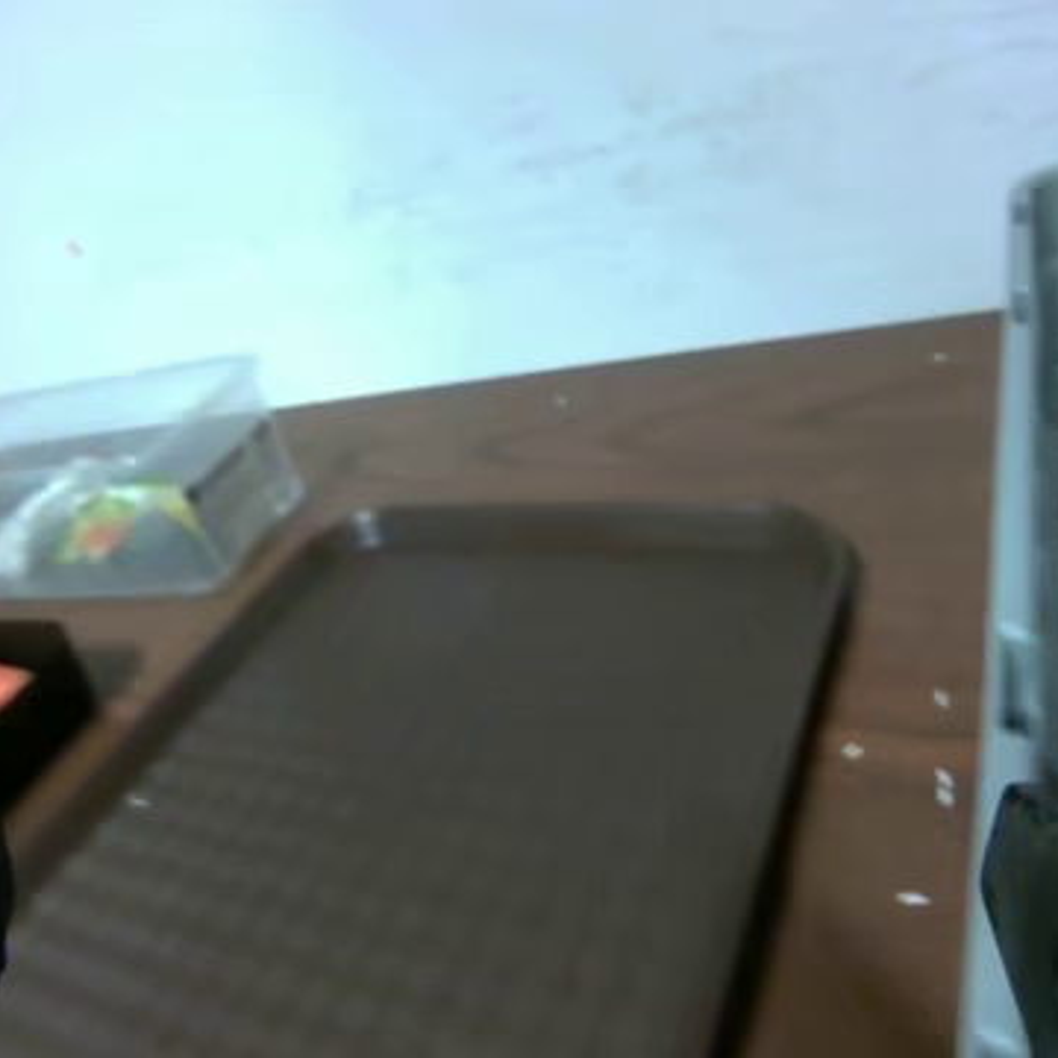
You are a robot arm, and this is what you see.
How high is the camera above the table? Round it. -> Around 26cm
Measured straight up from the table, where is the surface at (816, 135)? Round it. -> Around 12cm
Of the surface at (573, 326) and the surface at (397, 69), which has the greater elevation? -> The surface at (397, 69)
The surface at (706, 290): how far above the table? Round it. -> Around 4cm
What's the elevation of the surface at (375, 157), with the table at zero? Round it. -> Around 17cm
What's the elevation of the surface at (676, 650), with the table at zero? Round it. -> Around 0cm
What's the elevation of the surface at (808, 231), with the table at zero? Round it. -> Around 6cm
